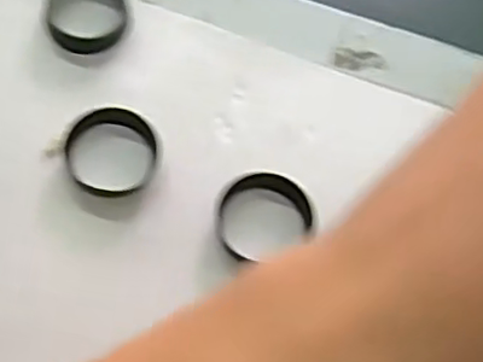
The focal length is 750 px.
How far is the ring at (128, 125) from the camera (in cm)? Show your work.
Edge pixels: (61, 151), (159, 151)
Actual span ≈ 4.6 cm
Span in pixels = 159 − 61 = 98 px
Distance from the camera = focal length × actual span / span in pixels = 750 × 4.6 / 98 = 35.2 cm
